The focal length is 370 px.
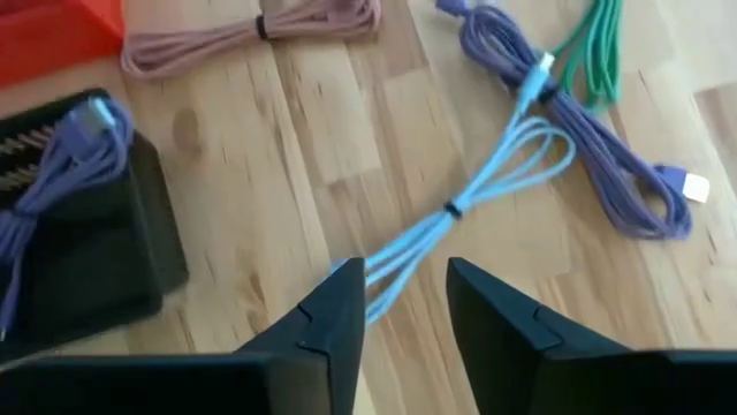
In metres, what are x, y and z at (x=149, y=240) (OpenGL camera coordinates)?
(-0.114, -0.016, -0.186)

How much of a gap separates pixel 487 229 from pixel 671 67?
0.465 ft

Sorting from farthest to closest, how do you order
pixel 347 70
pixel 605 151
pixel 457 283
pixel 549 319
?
pixel 347 70, pixel 605 151, pixel 457 283, pixel 549 319

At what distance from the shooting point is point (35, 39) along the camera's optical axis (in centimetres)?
20.3

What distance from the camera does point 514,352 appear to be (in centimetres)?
6.6

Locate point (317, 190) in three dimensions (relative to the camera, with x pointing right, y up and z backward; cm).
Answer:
(-3.5, 1.0, -22.1)

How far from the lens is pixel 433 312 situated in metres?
0.211

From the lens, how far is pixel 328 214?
0.220 meters

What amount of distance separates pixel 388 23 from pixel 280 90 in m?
0.078

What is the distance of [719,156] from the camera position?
207mm

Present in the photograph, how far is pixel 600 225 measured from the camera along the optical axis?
0.209 meters

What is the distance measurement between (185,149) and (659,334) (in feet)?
0.965

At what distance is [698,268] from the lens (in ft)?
0.667

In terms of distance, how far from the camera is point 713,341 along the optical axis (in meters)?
0.200

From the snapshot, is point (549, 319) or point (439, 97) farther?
point (439, 97)

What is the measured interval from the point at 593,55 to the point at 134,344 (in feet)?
1.041

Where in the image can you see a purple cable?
(63, 173)

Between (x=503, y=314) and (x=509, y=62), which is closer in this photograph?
(x=503, y=314)
